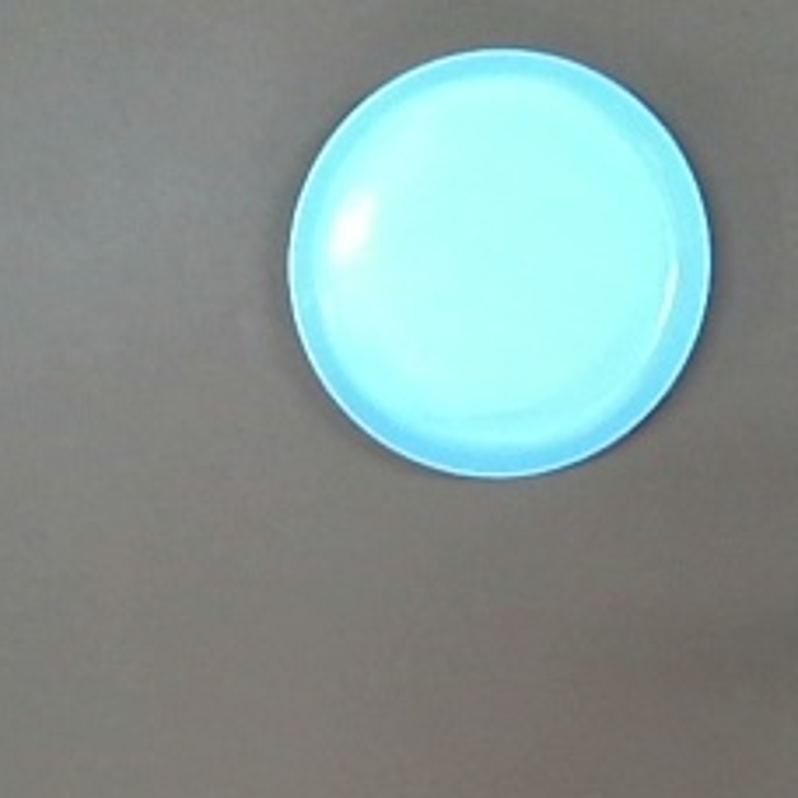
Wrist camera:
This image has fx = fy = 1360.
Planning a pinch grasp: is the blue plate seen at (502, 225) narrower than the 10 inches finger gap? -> Yes.
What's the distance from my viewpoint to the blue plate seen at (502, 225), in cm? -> 60.9 centimeters.
